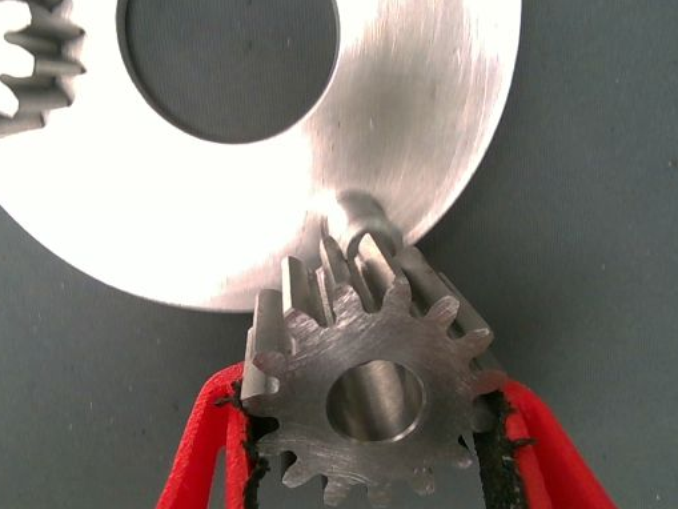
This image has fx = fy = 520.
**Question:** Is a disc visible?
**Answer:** yes

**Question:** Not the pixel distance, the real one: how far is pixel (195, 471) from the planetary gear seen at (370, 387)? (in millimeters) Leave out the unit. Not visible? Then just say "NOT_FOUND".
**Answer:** 31

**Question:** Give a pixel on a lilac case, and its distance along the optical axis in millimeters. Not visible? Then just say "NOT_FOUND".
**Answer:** NOT_FOUND

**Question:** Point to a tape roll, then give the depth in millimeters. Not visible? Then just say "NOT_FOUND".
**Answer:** NOT_FOUND

